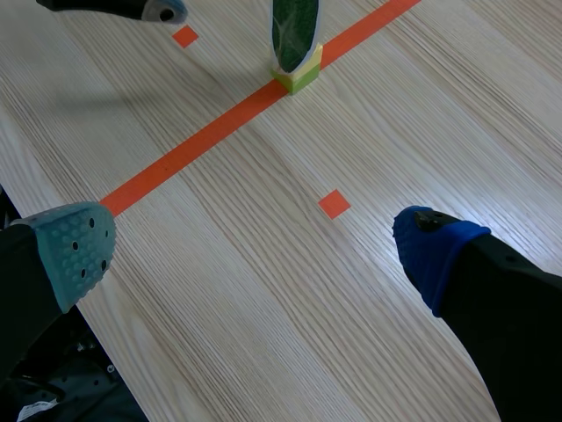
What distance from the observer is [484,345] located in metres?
0.077

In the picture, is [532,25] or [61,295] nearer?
[61,295]

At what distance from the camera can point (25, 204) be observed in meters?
0.285

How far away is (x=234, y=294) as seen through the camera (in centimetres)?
26.6

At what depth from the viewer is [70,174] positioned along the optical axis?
0.958 feet

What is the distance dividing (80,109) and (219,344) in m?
0.242

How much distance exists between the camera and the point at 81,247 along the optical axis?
93 mm

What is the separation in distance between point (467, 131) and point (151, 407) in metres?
0.340

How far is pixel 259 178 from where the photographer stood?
0.957ft

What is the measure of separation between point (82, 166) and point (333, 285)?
0.235 m

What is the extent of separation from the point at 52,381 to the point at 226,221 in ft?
1.204

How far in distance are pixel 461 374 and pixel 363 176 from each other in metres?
0.168

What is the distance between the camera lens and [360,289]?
26.7cm

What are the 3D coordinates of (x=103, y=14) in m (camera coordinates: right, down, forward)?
(-0.183, -0.194, 0.338)

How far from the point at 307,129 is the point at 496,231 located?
17.9cm

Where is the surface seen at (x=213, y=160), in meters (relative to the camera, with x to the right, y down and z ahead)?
(-0.062, -0.042, 0.296)

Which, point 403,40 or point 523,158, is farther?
point 403,40

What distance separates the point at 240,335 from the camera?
25.8cm

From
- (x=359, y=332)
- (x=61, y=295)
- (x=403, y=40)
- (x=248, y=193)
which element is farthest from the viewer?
(x=403, y=40)

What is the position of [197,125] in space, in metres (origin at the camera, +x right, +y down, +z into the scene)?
(-0.079, -0.074, 0.304)

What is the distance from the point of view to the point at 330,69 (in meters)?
0.320

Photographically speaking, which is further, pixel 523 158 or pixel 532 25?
pixel 532 25

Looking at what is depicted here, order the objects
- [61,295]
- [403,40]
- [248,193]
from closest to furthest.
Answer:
1. [61,295]
2. [248,193]
3. [403,40]
